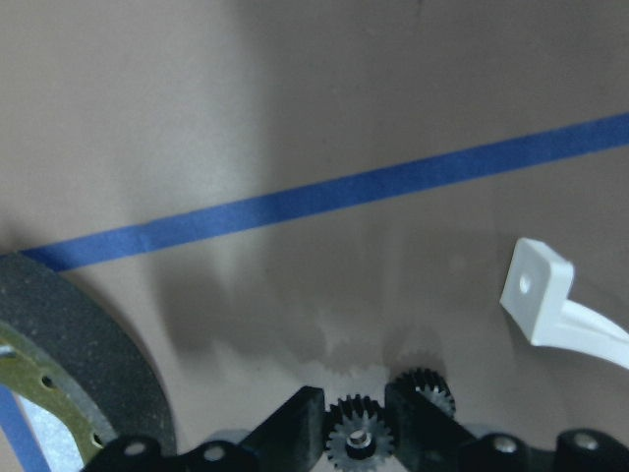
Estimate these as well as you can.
3D distance between the spot at pixel (45, 255) and the spot at pixel (452, 51)	14 centimetres
distance from the spot at pixel (232, 180) to the spot at pixel (68, 112)	5 centimetres
the spot at pixel (66, 288) z-depth	15 centimetres
distance from camera to the spot at pixel (87, 432)	14 centimetres
estimated depth of the spot at pixel (452, 51)	13 centimetres
the spot at pixel (68, 112) depth from viewpoint	14 centimetres
the spot at pixel (259, 157) depth value	14 centimetres
